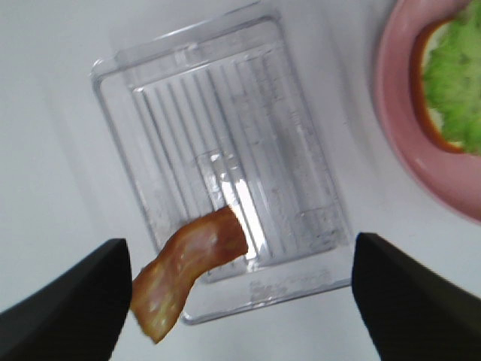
Prompt: The orange crust at [419, 103], relative to the gripper: left side or right side?
1. right 2. left
Response: 1

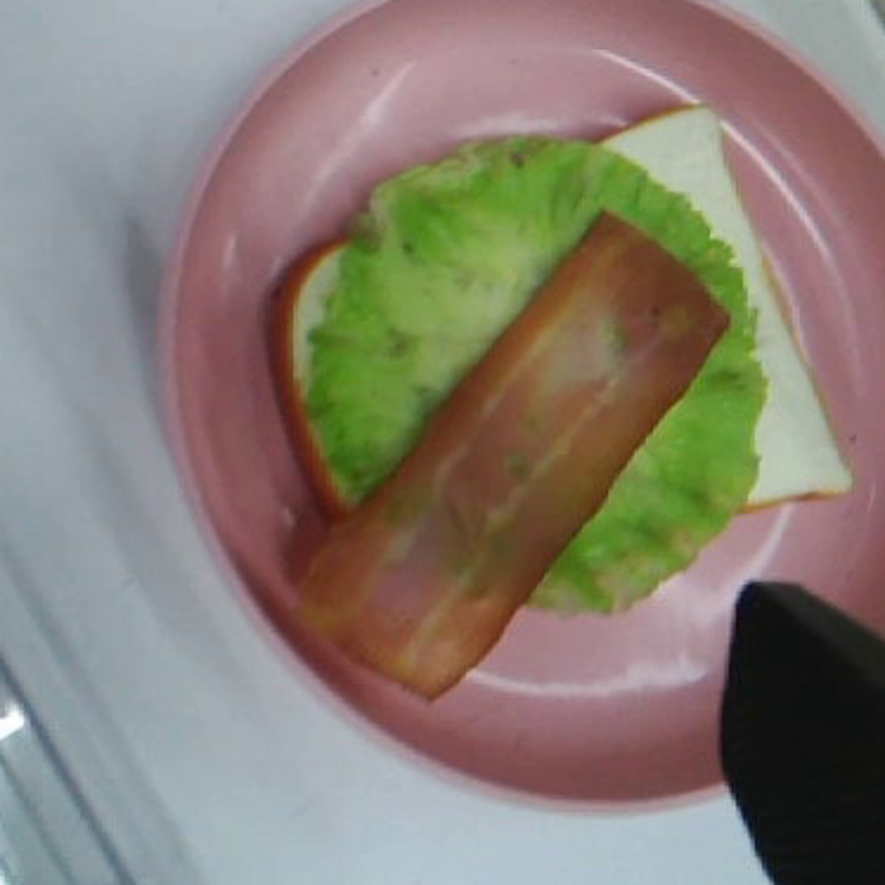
Prompt: The plate at [590, 708], relative to the gripper: left side or right side?
1. left 2. right
Response: 2

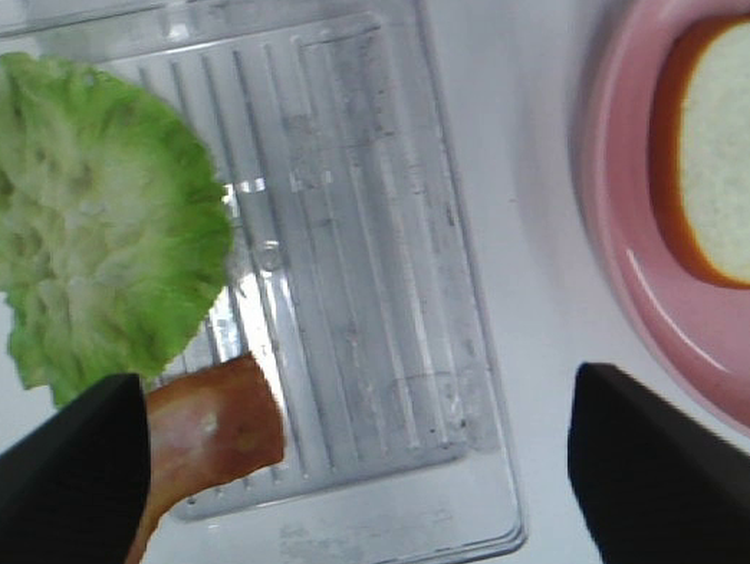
Prompt: The plate at [739, 348], relative to the gripper: left side or right side?
1. right 2. left
Response: 1

